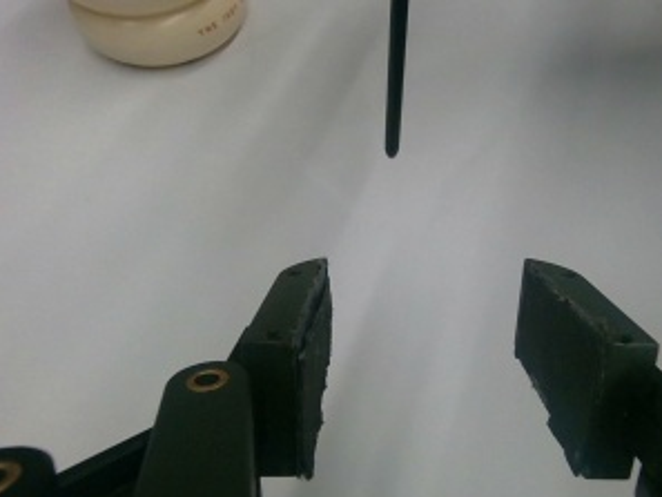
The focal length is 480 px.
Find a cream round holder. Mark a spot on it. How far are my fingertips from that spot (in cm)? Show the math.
Where the fingertips would meet: pixel (427, 295), depth ~ 11.2 cm
Cream round holder: pixel (145, 32), depth ~ 25.9 cm
Forward = object depth - fingertip depth = 25.9 - 11.2 = 14.7 cm
Right of the fingertips ~ -13.8 cm
Down from the fingertips ~ -13.3 cm
Total distance = sqrt(forward**2 + right**2 + down**2) = sqrt(14.7**2 + (-13.8)**2 + (-13.3)**2) = 24.2 cm
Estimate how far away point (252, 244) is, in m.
0.228
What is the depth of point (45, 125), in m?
0.262
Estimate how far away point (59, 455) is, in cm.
18.2
